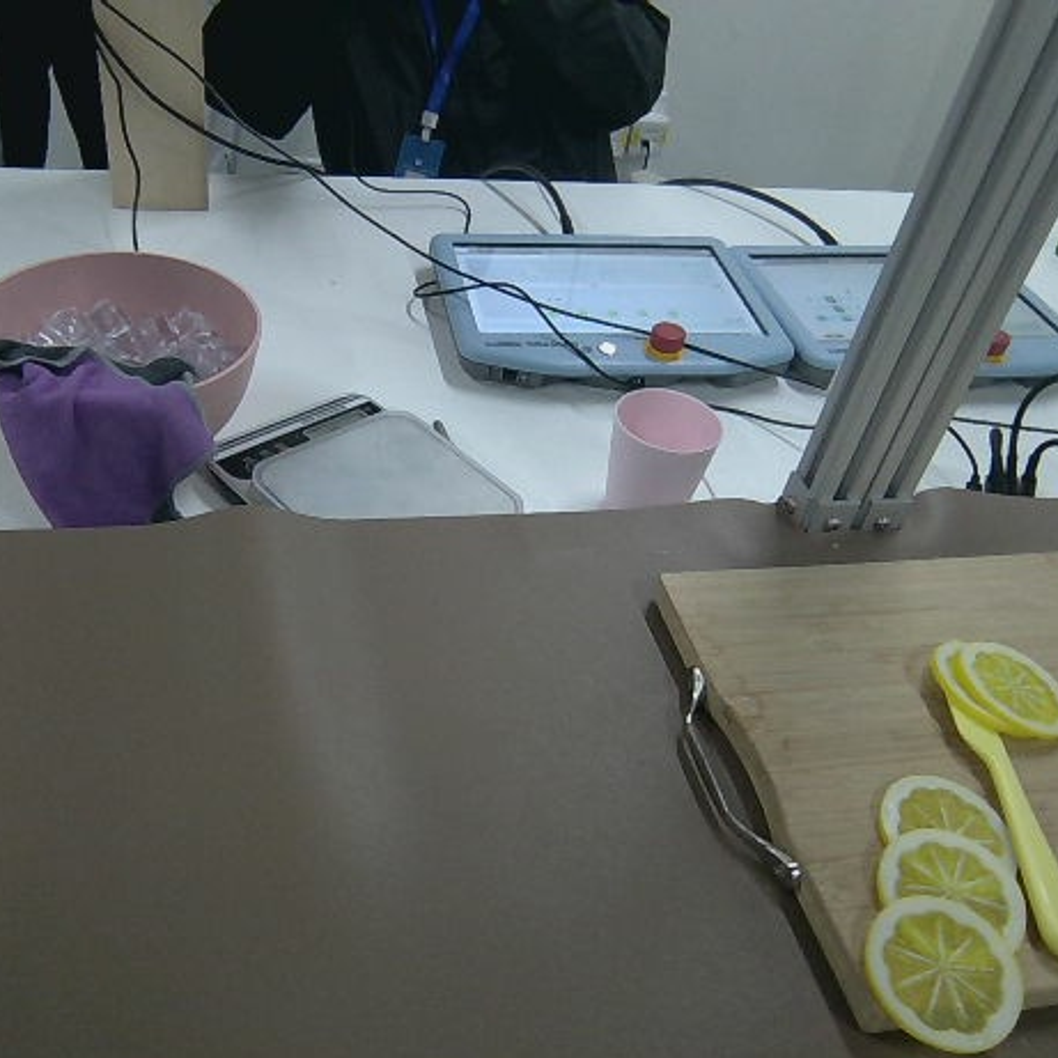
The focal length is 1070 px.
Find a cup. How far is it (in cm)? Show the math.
Location: (666, 430)
Edge pixels: (612, 446), (710, 457)
Apparent size = √((710 − 612)² + (457 − 446)²) = 99 px
Real size ≈ 6.6 cm
Depth = focal length × real size / apparent size = 1070 × 6.6 / 99 = 71.3 cm
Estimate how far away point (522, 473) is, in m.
0.808
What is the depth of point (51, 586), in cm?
53.0
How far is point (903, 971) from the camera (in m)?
0.399
